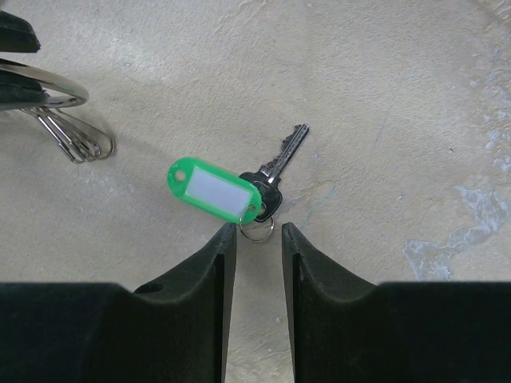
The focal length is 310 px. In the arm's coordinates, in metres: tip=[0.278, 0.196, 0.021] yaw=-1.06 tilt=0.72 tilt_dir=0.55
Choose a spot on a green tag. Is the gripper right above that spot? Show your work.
Green tag: pixel (203, 185)
Spot straight below the gripper: (259, 224)
Offset right in the image ≈ -0.027 m
Offset up in the image ≈ 0.019 m
Image right, in the arm's axes = (cos(yaw), sin(yaw)) = (cos(-1.06), sin(-1.06)) = (0.489, -0.872)
Image up, in the arm's axes = (-sin(yaw), cos(yaw)) = (0.872, 0.489)
Move = offset right * image right + offset up * image up = -0.027 * (0.489, -0.872) + 0.019 * (0.872, 0.489) = (0.003, 0.033) m
New position = tip + move = (0.278, 0.196) + (0.003, 0.033) = (0.281, 0.229) m
Length of the move = sqrt(0.003^2 + 0.033^2) = 0.033 m
Lined up (within 0.02 m)? 0.033 >= 0.02, so no
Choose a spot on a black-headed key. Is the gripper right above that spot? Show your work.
Black-headed key: pixel (265, 179)
Spot straight below the gripper: (259, 224)
Offset right in the image ≈ 0.003 m
Offset up in the image ≈ 0.022 m
Image right, in the arm's axes = (cos(yaw), sin(yaw)) = (cos(-1.06), sin(-1.06)) = (0.489, -0.872)
Image up, in the arm's axes = (-sin(yaw), cos(yaw)) = (0.872, 0.489)
Move = offset right * image right + offset up * image up = 0.003 * (0.489, -0.872) + 0.022 * (0.872, 0.489) = (0.021, 0.008) m
New position = tip + move = (0.278, 0.196) + (0.021, 0.008) = (0.299, 0.204) m
Length of the move = sqrt(0.021^2 + 0.008^2) = 0.022 m
Lined up (within 0.02 m)? 0.022 >= 0.02, so no
